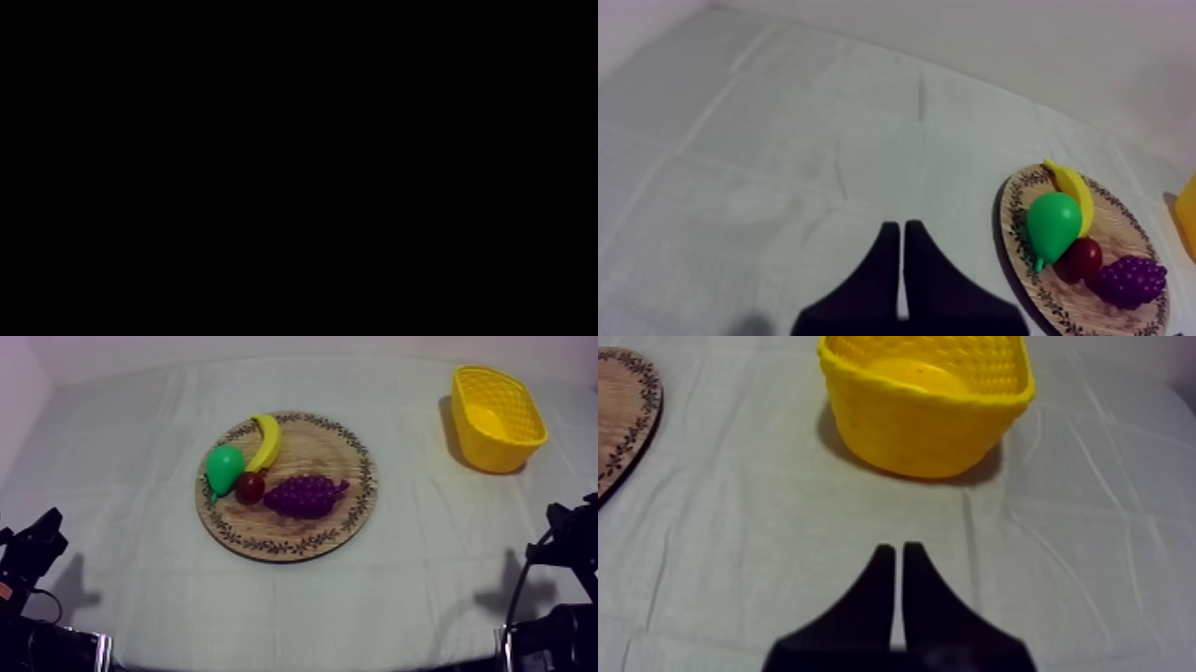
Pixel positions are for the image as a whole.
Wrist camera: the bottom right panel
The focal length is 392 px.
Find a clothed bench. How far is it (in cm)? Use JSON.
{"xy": [1089, 526], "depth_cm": 36.3}
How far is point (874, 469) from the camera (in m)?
0.349
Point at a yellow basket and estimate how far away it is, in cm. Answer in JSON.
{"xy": [916, 434], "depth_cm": 29.9}
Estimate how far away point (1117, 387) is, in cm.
58.5
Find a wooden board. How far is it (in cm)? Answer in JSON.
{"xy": [611, 415], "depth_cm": 31.2}
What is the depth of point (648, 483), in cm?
28.1
